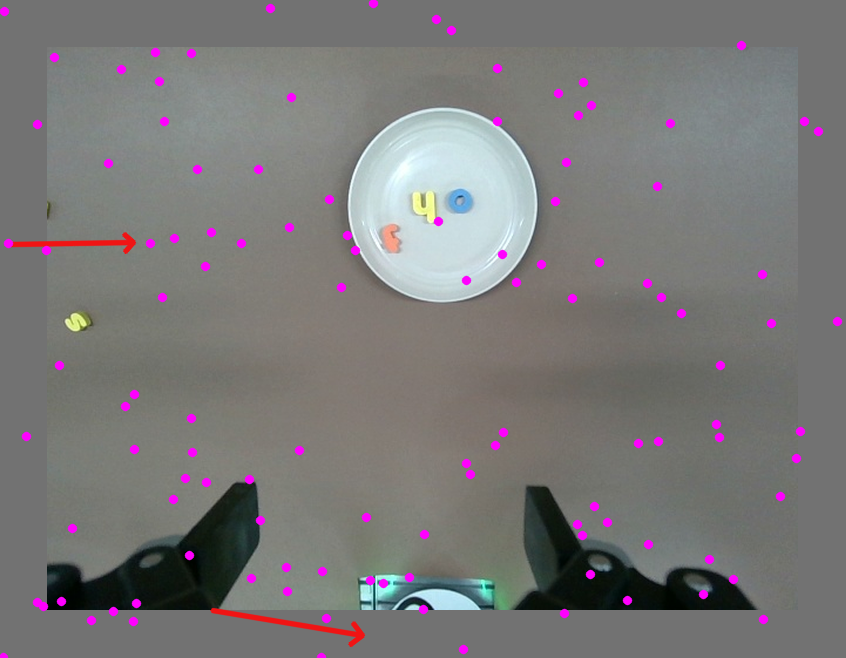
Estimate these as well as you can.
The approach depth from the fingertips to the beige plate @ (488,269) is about 35 cm.
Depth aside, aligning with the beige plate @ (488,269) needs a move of 8 cm to the right and 9 cm up.
